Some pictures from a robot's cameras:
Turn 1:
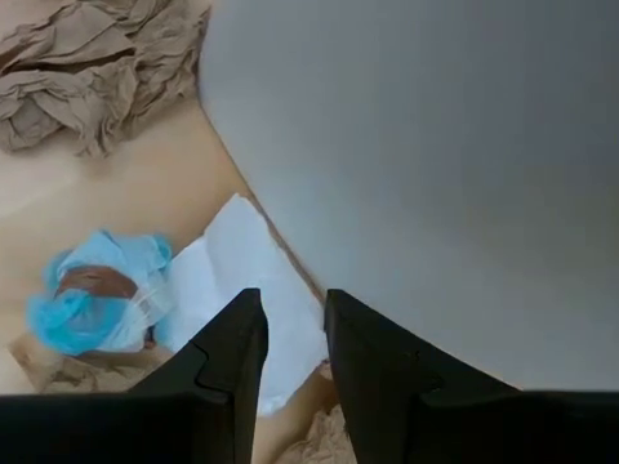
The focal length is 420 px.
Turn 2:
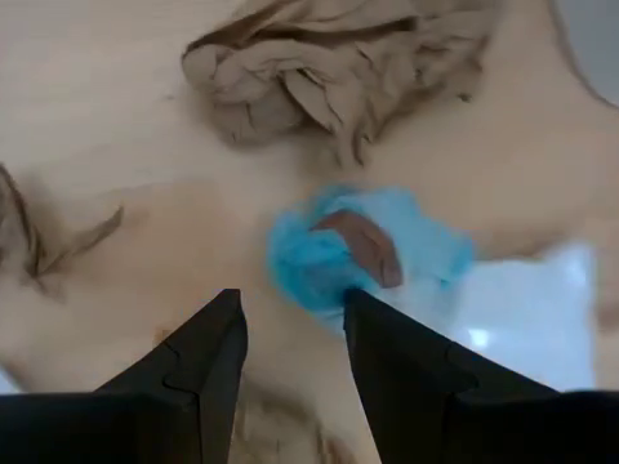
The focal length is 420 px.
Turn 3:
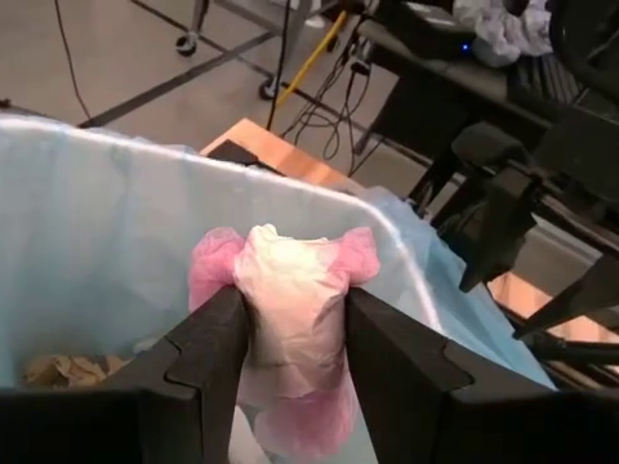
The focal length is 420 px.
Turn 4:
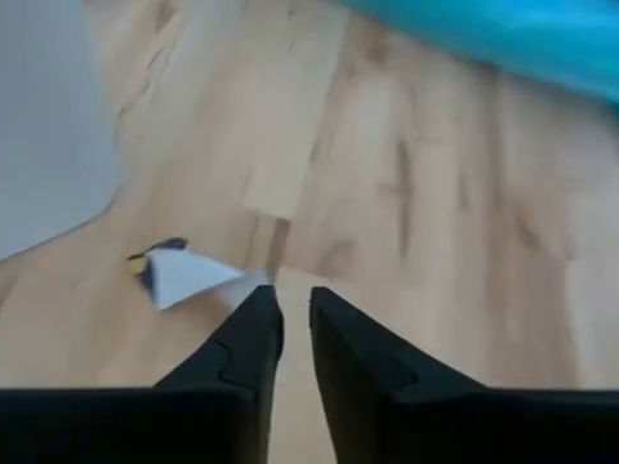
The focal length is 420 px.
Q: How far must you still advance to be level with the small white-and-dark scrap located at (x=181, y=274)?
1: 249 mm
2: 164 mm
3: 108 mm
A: 3
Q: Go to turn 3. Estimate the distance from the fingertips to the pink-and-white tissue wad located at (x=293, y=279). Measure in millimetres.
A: 13 mm.
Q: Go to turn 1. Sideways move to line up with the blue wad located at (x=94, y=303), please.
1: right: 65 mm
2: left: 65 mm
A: 2
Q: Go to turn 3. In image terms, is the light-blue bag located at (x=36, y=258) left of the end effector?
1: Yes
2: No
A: 1
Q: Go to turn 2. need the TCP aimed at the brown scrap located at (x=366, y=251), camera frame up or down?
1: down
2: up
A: 2
